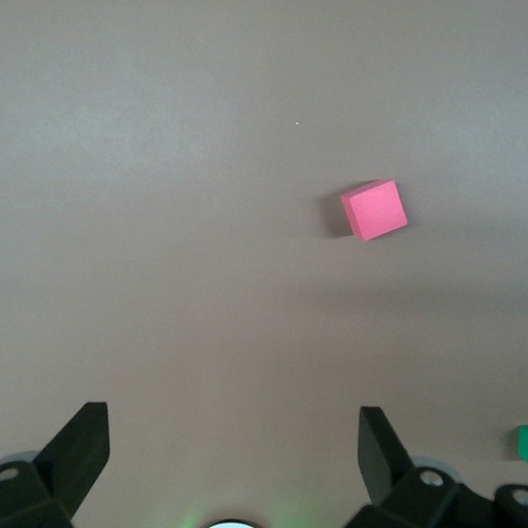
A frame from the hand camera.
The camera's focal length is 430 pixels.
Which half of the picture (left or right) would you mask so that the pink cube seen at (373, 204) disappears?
Right

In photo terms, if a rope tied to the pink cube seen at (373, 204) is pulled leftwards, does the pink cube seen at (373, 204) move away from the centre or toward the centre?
Toward the centre

